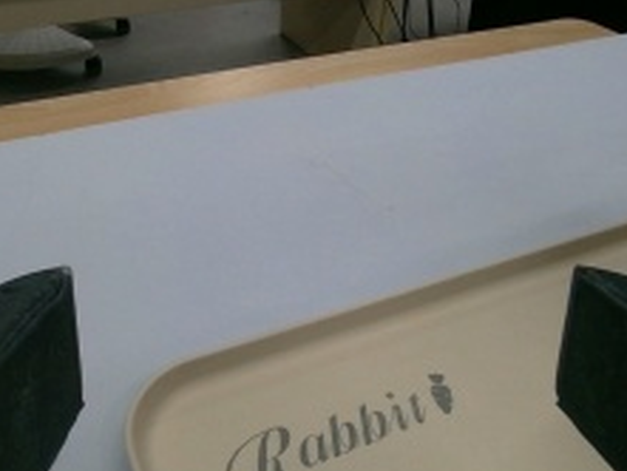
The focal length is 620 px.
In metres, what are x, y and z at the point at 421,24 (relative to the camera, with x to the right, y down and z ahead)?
(0.314, -0.627, 1.901)

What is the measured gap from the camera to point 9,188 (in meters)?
0.35

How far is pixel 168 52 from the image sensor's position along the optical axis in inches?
76.36

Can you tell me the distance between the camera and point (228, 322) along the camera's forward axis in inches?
11.06

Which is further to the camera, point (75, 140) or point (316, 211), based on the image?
point (75, 140)

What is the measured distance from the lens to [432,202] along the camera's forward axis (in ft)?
1.22

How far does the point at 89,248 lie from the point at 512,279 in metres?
0.22

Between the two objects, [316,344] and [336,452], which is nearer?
[336,452]

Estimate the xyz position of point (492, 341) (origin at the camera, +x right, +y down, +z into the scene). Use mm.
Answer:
(79, 48, 283)

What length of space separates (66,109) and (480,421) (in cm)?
37.5

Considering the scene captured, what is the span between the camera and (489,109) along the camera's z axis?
47.6 centimetres

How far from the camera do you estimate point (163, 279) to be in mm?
299

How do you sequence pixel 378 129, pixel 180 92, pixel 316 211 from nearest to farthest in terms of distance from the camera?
pixel 316 211 < pixel 378 129 < pixel 180 92

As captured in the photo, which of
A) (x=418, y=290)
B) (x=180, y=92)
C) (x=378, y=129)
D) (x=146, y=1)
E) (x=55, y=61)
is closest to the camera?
(x=418, y=290)

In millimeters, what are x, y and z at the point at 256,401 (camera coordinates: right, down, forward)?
(-23, 67, 245)

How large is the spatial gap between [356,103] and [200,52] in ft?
5.29

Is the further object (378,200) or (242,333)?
(378,200)

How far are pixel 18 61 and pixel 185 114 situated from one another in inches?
58.13

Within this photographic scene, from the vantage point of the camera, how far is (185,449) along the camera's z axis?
0.23 m

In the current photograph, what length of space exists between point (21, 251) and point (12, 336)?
0.26 m

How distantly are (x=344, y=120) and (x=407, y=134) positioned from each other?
0.04 metres

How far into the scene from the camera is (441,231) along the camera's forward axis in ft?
1.15

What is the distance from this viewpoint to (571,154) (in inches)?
16.90
